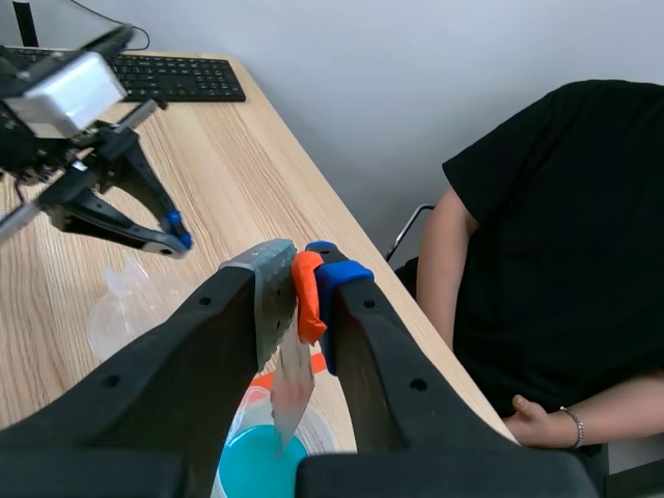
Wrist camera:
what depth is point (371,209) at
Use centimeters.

Approximately 102.7 centimeters.

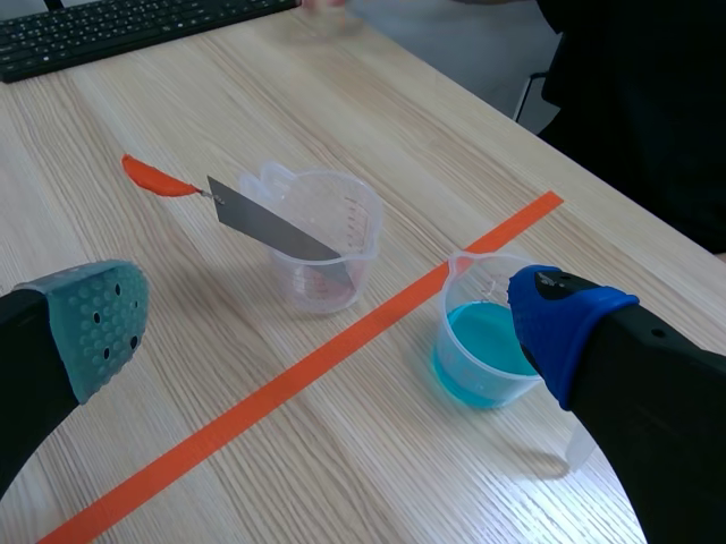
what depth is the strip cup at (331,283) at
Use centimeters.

Approximately 32.8 centimeters.

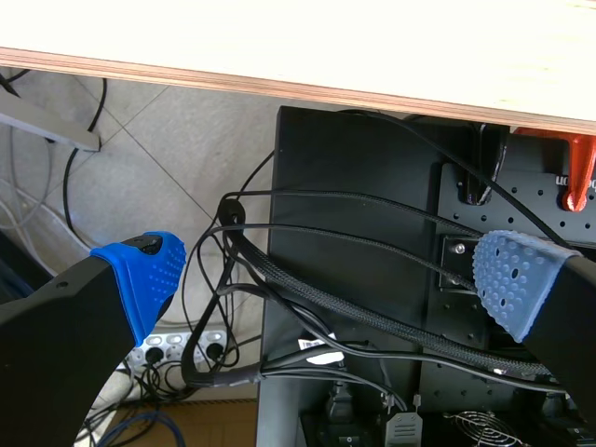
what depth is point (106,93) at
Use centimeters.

Approximately 77.2 centimeters.

